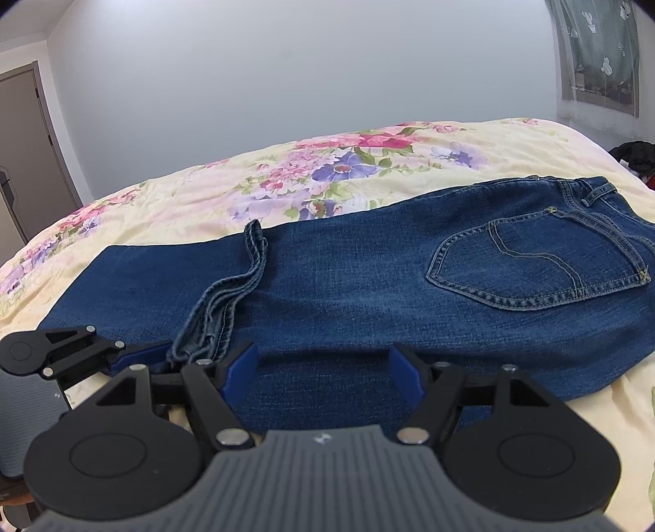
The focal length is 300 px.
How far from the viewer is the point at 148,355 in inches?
7.00

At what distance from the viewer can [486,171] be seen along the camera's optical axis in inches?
15.24

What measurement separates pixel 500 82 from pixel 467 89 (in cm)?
21.9

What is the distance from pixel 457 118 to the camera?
1.47m

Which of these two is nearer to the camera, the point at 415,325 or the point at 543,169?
the point at 415,325

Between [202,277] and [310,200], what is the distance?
0.580 ft

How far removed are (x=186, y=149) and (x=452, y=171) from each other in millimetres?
2001

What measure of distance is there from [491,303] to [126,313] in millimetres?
325

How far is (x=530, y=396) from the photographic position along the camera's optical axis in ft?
0.23

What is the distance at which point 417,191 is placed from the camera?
0.36m

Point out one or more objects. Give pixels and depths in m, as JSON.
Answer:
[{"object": "back pocket", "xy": [540, 266], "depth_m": 0.203}, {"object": "hems", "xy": [229, 303], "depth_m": 0.240}, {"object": "floral bedspread", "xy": [328, 164], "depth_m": 0.491}]

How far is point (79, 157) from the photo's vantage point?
6.569ft

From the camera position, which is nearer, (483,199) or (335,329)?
(335,329)

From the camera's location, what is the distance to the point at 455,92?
138.0cm

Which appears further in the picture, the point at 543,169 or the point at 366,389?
the point at 543,169

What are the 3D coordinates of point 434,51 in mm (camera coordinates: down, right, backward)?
(-1210, 586, -1257)

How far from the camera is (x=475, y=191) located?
276mm

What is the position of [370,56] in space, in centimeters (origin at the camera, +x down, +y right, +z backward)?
(-118.5, 23.6, -134.4)
